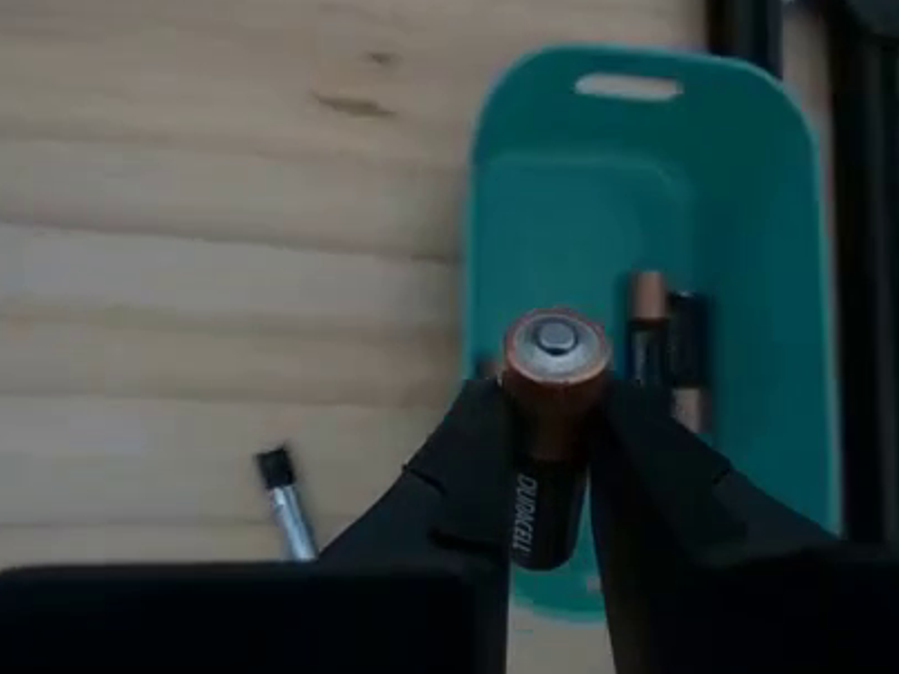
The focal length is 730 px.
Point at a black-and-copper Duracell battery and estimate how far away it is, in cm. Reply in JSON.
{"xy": [558, 349], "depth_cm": 9.6}
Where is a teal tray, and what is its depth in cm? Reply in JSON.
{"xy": [656, 170], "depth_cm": 26.4}
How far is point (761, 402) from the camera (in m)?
0.231
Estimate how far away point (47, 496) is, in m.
0.216
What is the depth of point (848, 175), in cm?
28.1
